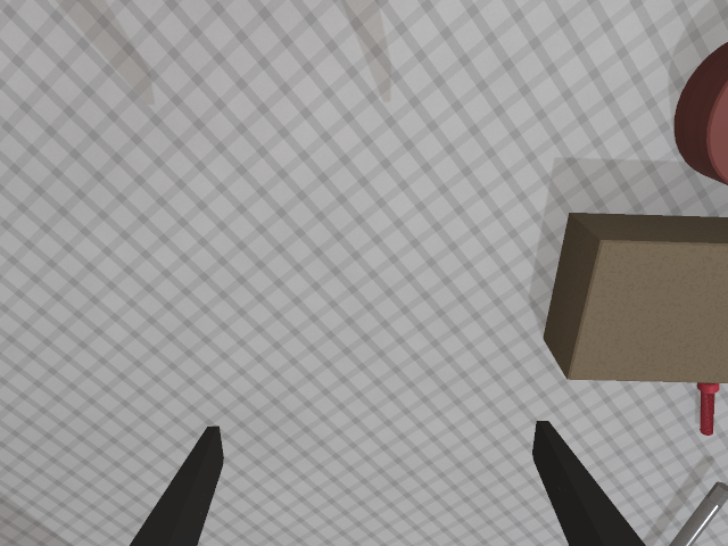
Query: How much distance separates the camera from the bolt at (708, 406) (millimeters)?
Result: 261 mm
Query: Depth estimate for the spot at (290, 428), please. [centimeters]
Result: 27.4 cm
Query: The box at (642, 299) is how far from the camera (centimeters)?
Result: 20.5 cm
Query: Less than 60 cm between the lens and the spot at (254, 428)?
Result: Yes
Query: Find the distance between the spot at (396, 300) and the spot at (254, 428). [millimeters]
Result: 105 mm
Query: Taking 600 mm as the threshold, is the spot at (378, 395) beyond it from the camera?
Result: No
